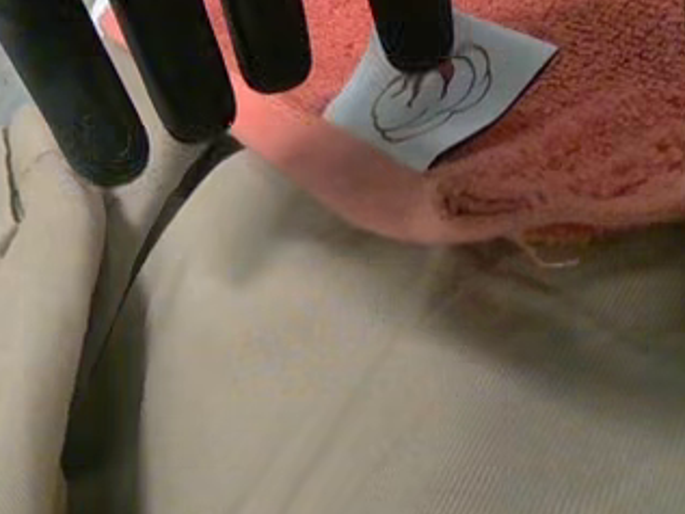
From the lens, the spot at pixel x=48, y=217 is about 0.22 meters away.
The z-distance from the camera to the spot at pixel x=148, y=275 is 0.21 meters.
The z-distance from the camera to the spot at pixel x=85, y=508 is 0.18 meters.
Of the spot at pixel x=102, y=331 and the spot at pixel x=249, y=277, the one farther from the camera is the spot at pixel x=102, y=331.
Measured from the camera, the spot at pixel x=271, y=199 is 0.19 meters away.
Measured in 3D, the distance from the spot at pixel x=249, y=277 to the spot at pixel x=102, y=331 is 0.05 meters.
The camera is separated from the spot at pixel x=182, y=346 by 0.18 meters.
